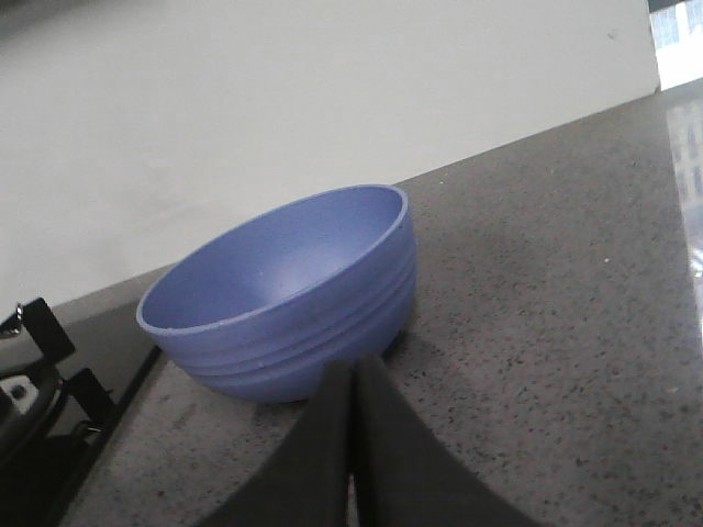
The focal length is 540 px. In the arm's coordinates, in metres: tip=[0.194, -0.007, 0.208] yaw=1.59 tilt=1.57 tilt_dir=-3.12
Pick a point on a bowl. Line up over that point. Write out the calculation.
Bowl: pixel (277, 321)
Going straight down, the gripper lands: below the image
Error right in the image: about -0.039 m
Error up in the image: about 0.092 m
Image right, in the arm's axes = (cos(yaw), sin(yaw)) = (cos(1.59), sin(1.59)) = (-0.019, 1.000)
Image up, in the arm's axes = (-sin(yaw), cos(yaw)) = (-1.000, -0.019)
Move = error right * image right + error up * image up = -0.039 * (-0.019, 1.000) + 0.092 * (-1.000, -0.019) = (-0.091, -0.041) m
Goal = tip + move = (0.194, -0.007) + (-0.091, -0.041) = (0.103, -0.048) m
Distance to move = sqrt((-0.091)^2 + (-0.041)^2) = 0.100 m
Lined up to begin with (within 0.02 m)? 0.100 >= 0.02, so no
